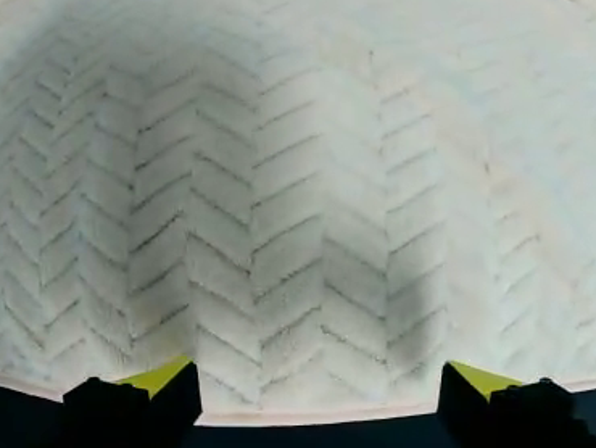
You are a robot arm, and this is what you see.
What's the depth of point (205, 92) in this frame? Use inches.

5.6 in

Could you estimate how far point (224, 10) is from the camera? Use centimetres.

15.6 cm

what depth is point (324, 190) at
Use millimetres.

133 mm

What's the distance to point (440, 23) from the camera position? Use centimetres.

15.7 cm

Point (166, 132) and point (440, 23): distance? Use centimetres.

15.7 cm

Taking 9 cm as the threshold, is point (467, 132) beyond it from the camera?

yes

